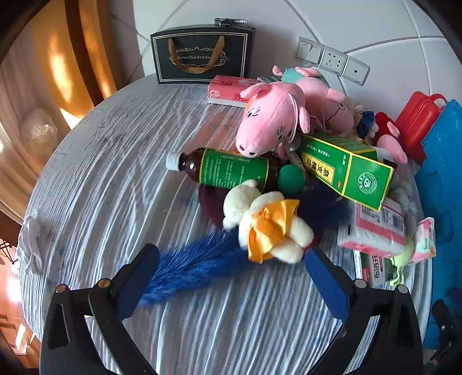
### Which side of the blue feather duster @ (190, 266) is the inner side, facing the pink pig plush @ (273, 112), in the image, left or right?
right

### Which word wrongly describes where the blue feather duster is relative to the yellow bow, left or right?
right

